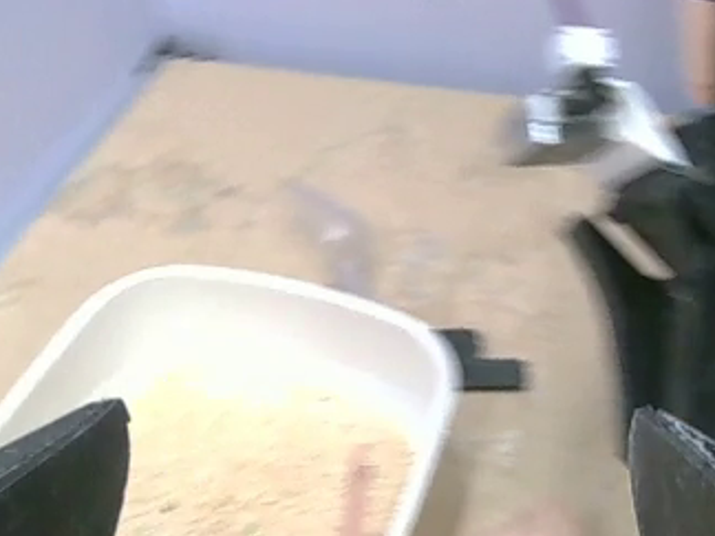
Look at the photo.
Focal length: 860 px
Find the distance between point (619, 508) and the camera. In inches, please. It's about 20.9 inches away.
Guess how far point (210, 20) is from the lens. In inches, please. Estimated at 37.9 inches.
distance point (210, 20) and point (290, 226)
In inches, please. Best guess: 13.1 inches.
